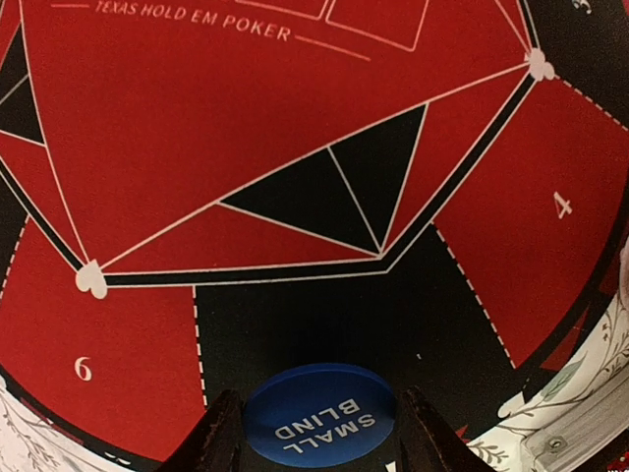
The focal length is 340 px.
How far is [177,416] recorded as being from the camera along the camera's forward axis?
0.384ft

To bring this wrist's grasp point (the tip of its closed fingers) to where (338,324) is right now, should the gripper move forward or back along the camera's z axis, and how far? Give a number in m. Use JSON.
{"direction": "forward", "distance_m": 0.022}

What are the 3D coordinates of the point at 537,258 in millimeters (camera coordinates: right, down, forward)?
(90, 10, 117)

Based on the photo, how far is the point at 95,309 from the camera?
0.113 m

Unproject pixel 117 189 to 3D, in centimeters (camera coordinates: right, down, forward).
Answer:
(-7.5, -1.7, 11.0)

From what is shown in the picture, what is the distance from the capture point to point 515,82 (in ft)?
0.364

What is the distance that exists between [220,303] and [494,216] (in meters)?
0.106

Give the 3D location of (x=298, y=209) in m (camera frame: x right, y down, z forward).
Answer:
(-0.006, -0.008, 0.112)

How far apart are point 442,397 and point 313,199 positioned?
9.5cm

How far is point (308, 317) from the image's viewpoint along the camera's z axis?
115 millimetres

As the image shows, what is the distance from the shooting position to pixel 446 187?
0.113m

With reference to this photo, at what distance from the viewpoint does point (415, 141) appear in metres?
0.112

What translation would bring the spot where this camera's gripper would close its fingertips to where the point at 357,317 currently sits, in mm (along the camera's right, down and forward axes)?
(13, -23, 22)

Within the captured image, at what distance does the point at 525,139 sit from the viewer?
0.113m

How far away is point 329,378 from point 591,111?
160 mm

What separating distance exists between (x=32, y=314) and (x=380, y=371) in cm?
15.5

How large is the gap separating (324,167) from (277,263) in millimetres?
36

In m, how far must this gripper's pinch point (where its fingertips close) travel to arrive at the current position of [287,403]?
0.015

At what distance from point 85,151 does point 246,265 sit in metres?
0.080

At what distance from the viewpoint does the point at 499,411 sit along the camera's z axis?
0.399 ft

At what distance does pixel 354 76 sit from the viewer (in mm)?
109

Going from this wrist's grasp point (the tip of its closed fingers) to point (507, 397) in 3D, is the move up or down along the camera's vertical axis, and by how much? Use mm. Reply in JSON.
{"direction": "down", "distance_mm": 21}
